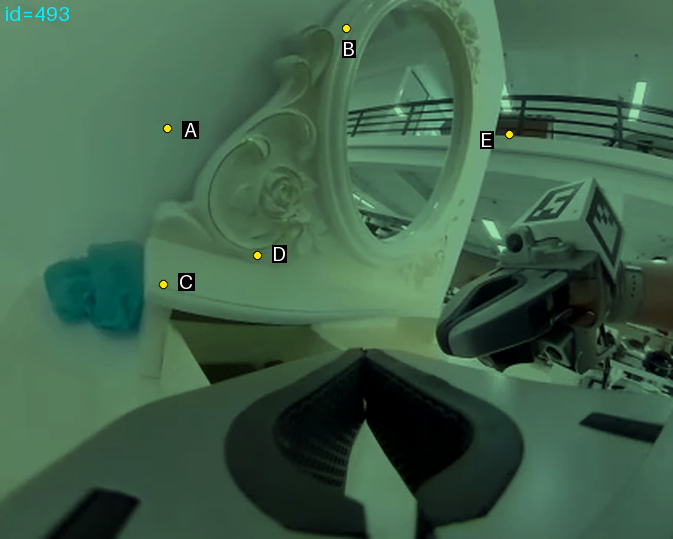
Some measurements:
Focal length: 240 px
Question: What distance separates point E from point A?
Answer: Best guess: 365.9 cm.

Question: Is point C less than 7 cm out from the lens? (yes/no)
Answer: No

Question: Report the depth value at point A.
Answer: It's 21.5 cm away.

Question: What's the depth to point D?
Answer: 30.9 cm from the camera.

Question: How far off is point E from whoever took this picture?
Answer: 242.7 cm, roughly.

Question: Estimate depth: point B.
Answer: About 24.5 cm.

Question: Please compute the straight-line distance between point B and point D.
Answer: Just about 34.4 cm.

